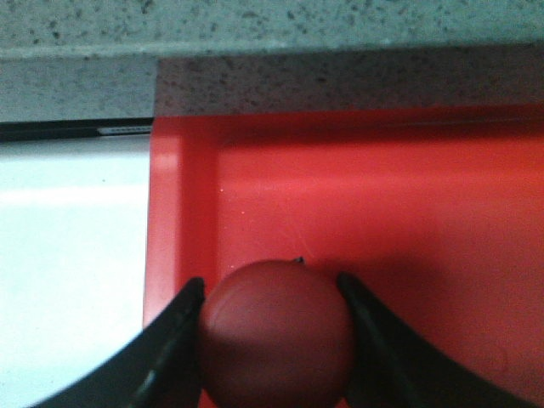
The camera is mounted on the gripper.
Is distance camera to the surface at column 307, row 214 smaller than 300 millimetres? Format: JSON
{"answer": true}
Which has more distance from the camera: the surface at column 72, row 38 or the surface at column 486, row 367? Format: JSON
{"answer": "surface at column 486, row 367"}
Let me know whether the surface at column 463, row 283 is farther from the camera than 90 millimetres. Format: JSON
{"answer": true}
